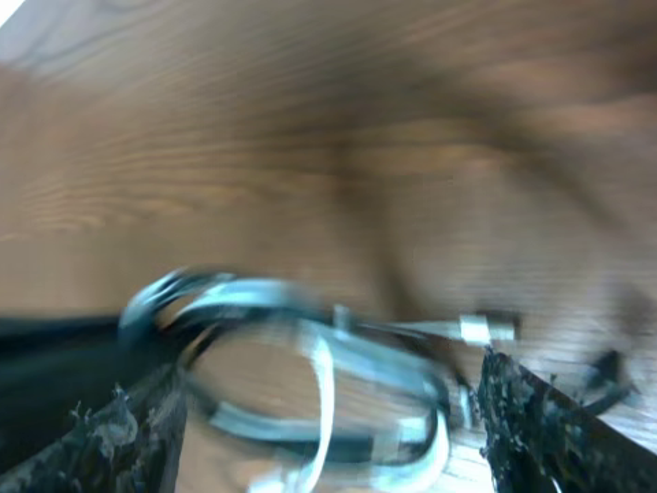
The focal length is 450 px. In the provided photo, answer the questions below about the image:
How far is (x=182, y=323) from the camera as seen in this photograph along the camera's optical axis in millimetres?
168

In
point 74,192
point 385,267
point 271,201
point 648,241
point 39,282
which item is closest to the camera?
point 648,241

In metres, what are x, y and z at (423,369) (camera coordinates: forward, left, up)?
(0.254, -0.054, -0.070)

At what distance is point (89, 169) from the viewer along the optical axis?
20.02 inches

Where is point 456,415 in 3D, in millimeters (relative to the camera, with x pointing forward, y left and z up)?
(245, -70, -93)

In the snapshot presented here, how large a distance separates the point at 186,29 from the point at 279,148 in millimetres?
165

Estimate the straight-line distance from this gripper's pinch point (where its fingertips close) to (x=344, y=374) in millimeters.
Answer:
203

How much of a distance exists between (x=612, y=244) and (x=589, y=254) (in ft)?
0.033

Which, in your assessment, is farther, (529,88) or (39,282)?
(39,282)

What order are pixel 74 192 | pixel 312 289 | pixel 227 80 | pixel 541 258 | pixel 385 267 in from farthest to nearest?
pixel 74 192 > pixel 227 80 > pixel 312 289 > pixel 385 267 > pixel 541 258

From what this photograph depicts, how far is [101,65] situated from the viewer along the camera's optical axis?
19.17 inches

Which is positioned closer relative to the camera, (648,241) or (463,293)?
(648,241)

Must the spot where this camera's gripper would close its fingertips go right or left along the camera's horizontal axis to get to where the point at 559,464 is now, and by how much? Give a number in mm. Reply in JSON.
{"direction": "right", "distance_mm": 36}

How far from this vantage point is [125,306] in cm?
46.5

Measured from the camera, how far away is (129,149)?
1.486ft

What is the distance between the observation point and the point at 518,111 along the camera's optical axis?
22.1cm

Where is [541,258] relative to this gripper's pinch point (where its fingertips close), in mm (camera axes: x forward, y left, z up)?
(121, -105, 29)

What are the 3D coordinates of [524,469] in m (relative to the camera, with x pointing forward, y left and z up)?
(0.074, -0.033, -0.037)

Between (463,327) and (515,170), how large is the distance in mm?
86

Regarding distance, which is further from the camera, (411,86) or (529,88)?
(411,86)

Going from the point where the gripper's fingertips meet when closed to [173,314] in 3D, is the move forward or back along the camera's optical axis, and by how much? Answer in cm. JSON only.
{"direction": "forward", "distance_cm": 7.5}

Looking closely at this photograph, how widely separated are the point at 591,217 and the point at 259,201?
219mm

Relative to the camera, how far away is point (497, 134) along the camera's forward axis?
228 mm

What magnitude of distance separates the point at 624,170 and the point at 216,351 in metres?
0.310

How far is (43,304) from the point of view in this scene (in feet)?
1.983

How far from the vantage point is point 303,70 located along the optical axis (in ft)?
1.003

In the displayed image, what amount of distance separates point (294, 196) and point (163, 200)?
0.167m
